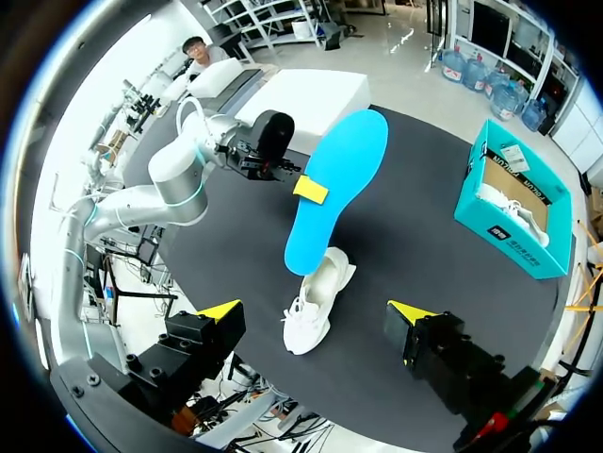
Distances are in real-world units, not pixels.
Going straight from pixel [410, 95] to pixel [363, 363] covers 218 centimetres.
From the lens, pixel [166, 117] is about 123 centimetres away.
Measured from the camera, pixel [410, 95] is 148 centimetres away.
Depth-wise, of pixel [476, 169] and pixel [353, 134], the nearer is pixel [353, 134].
Between pixel [363, 363] and pixel [399, 186], the one lying at greater depth is pixel [399, 186].
